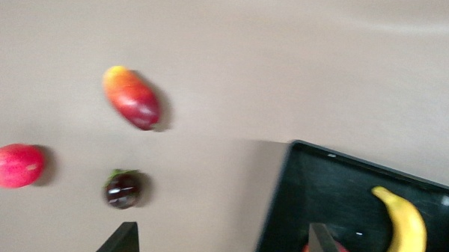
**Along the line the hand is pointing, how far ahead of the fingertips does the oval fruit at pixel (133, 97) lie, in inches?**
The gripper's remaining advance to be level with the oval fruit at pixel (133, 97) is 11.7 inches.

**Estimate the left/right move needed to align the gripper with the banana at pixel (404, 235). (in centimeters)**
The lateral move that lines the hand up with the banana at pixel (404, 235) is 25.2 centimeters to the right.

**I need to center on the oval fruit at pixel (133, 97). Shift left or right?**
Compared with the jaws, the oval fruit at pixel (133, 97) is off to the left.

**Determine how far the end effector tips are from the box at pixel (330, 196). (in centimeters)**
Measured from the fingertips, the box at pixel (330, 196) is 34.8 centimeters away.

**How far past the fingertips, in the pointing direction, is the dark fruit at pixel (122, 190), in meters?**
In the gripper's forward direction, the gap from the tips to the dark fruit at pixel (122, 190) measures 0.291 meters.

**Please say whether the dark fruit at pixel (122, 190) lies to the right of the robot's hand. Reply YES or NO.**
NO

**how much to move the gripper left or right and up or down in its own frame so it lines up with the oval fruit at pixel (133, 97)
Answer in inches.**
The sideways and vertical offset from the gripper's axis to the oval fruit at pixel (133, 97) is 6.3 inches to the left and 3.4 inches up.

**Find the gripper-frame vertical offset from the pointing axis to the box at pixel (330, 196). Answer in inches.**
The up/down move of the end effector in its own frame that lines it up with the box at pixel (330, 196) is 2.9 inches down.

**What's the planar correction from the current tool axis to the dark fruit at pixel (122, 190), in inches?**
In the end effector's frame, pointing the fingers straight at the dark fruit at pixel (122, 190) calls for a shift of 7.1 inches to the left and 2.4 inches down.

